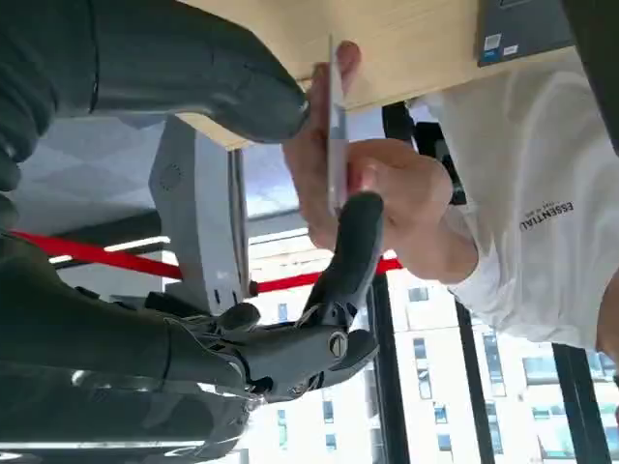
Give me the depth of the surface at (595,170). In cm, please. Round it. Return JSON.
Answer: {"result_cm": 72}
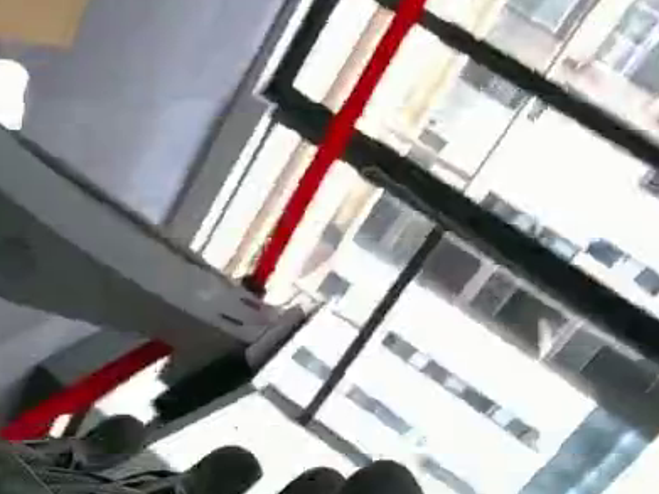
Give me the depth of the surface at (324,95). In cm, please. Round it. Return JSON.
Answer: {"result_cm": 364}
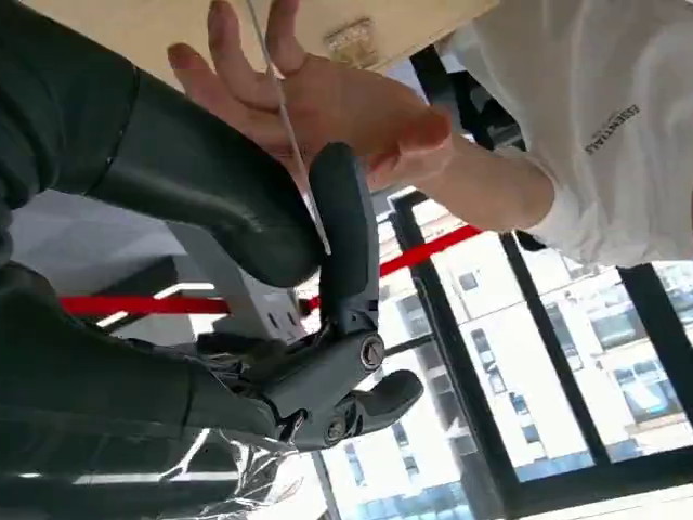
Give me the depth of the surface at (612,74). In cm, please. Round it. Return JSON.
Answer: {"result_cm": 77}
